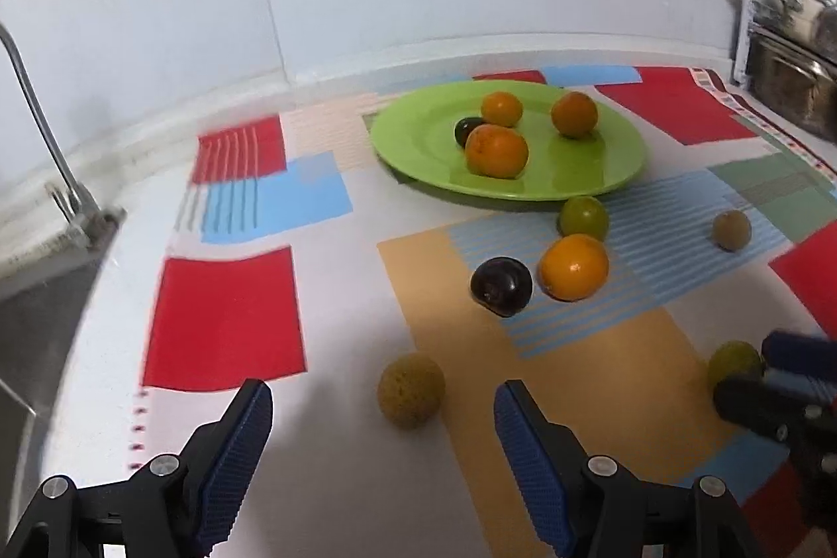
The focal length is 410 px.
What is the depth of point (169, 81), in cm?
33.3
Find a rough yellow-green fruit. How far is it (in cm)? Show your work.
Pixel: (411, 390)
Endpoints: (381, 411), (441, 371)
Apparent size = sqrt((441 - 381)**2 + (411 - 371)**2) = 72 px
Physical size ~ 2.7 cm
Depth = focal length * physical size / apparent size = 410 * 2.7 / 72 = 15.4 cm
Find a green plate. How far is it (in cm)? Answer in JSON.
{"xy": [421, 143], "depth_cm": 29.6}
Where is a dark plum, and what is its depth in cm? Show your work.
Pixel: (500, 287)
Endpoints: (476, 268), (529, 301)
Apparent size = sqrt((529 - 476)**2 + (301 - 268)**2) = 62 px
Physical size ~ 2.8 cm
Depth = focal length * physical size / apparent size = 410 * 2.8 / 62 = 18.5 cm
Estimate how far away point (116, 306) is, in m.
0.23
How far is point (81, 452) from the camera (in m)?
0.15
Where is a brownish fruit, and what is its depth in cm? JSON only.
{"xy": [731, 229], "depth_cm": 17.8}
